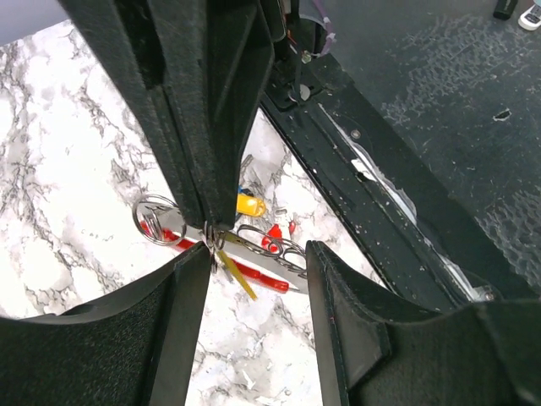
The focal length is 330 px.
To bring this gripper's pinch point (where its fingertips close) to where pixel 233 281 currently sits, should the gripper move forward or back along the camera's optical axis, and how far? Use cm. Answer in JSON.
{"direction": "forward", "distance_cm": 22.1}

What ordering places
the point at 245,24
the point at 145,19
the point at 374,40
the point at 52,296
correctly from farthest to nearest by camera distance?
the point at 374,40
the point at 52,296
the point at 245,24
the point at 145,19

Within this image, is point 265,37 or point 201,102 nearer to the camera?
point 201,102

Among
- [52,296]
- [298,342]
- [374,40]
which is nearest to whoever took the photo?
[298,342]

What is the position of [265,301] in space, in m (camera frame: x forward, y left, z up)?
(0.361, 0.009, -0.102)

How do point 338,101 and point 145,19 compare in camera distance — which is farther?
point 338,101

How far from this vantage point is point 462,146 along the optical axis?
1.373 feet

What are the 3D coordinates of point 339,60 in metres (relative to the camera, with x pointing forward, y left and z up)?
(0.478, -0.095, 0.213)

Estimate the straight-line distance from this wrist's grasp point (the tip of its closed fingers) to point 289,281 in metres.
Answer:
0.227

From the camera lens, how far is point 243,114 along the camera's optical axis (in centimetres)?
13.0

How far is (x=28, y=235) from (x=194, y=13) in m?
0.434

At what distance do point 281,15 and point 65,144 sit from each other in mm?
430

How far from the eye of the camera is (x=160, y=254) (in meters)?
0.386

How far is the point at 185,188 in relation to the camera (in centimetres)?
10.8

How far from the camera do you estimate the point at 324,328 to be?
0.102m

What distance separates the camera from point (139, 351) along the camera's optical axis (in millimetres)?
69

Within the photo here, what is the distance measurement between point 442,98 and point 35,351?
20.02 inches

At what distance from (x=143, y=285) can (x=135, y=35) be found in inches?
2.68

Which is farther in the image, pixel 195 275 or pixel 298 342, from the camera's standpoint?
pixel 298 342

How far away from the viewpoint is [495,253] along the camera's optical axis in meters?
0.367

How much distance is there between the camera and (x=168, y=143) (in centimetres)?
10.1

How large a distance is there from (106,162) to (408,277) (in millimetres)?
400

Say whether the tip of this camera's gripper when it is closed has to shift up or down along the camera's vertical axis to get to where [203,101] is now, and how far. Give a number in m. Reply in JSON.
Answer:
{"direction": "up", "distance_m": 0.048}

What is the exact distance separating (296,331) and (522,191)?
316mm

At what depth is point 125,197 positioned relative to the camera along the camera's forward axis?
0.415 meters

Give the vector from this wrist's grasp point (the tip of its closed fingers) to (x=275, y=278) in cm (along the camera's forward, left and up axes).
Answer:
(21.7, -0.9, -6.0)

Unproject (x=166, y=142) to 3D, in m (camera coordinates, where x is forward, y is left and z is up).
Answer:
(0.101, 0.033, 0.020)
